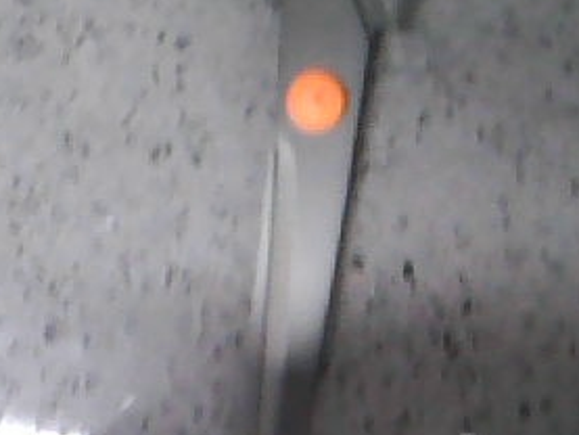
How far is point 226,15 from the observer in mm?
182

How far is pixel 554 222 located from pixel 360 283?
36 mm

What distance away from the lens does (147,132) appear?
181mm

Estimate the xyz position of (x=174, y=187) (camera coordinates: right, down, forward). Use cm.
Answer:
(-2.0, -0.5, 18.0)

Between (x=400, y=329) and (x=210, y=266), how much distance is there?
0.115ft

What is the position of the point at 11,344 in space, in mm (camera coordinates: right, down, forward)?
(-49, 22, 179)

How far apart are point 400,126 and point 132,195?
48 millimetres

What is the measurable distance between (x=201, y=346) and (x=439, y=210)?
48 millimetres

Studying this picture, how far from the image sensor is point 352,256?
180mm

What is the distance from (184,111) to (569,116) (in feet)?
0.22

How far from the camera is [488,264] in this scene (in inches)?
7.10

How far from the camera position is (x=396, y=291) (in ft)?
0.59

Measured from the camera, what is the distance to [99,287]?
7.06 inches

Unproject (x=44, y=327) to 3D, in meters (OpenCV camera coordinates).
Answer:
(-0.043, 0.019, 0.179)

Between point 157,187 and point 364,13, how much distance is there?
0.05 m

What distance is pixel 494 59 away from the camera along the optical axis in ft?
0.60

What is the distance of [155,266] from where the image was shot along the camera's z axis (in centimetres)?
18.0

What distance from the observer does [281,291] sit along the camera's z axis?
179 millimetres
